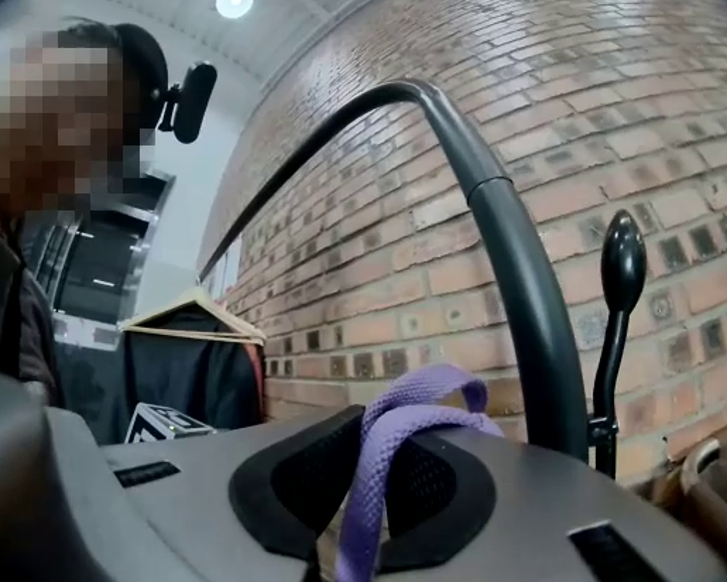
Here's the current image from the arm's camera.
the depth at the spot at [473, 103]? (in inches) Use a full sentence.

From the lens, the spot at [473, 103] is about 13.8 inches away.

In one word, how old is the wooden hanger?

Unknown

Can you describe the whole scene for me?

A gray surface with a black-rimmed opening and a purple strap fills the foreground, with a curved black pole rising behind it beside a brick wall. Dark clothing hangs from a wooden hanger on the left. A person with a pixelated face, wearing something dark on their head, is at the left edge.

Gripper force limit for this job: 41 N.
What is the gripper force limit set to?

41 N

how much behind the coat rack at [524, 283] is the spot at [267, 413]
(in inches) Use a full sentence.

Measured from the camera, the spot at [267, 413] sits behind the coat rack at [524, 283] by 19.7 inches.

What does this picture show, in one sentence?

It shows a wide-angle indoor view of a purple strap on a gray surface, with a black pole, dark clothes on a hanger, a brick wall and a person whose face is blurred.

